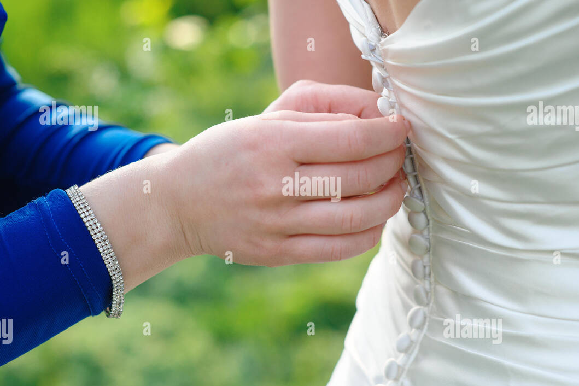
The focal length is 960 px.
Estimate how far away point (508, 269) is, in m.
0.45
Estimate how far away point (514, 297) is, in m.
0.45
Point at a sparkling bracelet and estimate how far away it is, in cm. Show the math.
Position in the image: (103, 251)
Opposite edges: (76, 186), (123, 309)
Span in pixels = √((123 − 76)² + (309 − 186)²) = 132 px
Actual span ≈ 6.3 cm
Depth = focal length × actual span / span in pixels = 960 × 6.3 / 132 = 45.8 cm
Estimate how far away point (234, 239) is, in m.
0.46
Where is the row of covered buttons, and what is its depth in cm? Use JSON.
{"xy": [413, 243], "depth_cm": 48.0}
